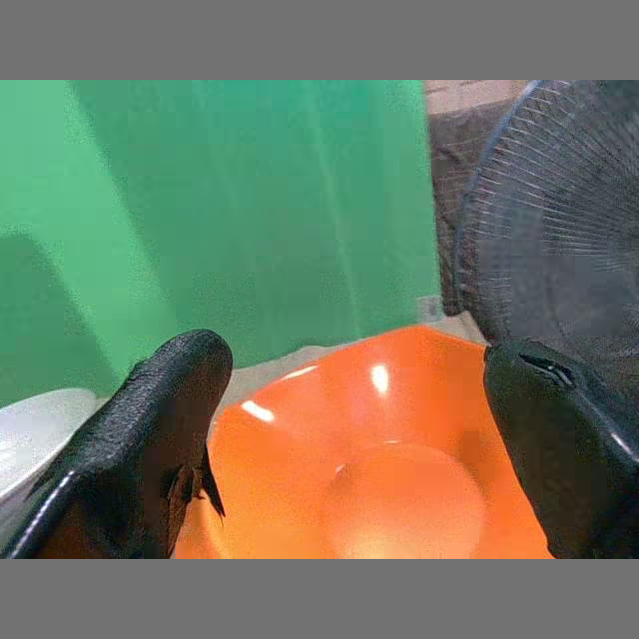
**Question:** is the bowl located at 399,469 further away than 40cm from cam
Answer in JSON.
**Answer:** {"result": false}

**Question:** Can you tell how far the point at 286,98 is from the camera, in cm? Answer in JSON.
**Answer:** {"result_cm": 31.1}

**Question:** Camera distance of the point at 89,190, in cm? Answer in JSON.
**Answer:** {"result_cm": 33.2}

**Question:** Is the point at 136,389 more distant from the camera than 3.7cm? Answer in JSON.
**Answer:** {"result": true}

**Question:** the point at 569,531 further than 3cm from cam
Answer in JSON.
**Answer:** {"result": true}

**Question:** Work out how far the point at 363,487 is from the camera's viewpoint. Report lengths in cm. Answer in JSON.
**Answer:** {"result_cm": 24.8}

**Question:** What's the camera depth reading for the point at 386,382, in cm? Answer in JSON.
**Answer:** {"result_cm": 28.2}

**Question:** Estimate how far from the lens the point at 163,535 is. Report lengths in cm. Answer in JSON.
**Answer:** {"result_cm": 6.8}

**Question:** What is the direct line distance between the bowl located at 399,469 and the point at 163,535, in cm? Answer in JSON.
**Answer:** {"result_cm": 20.7}

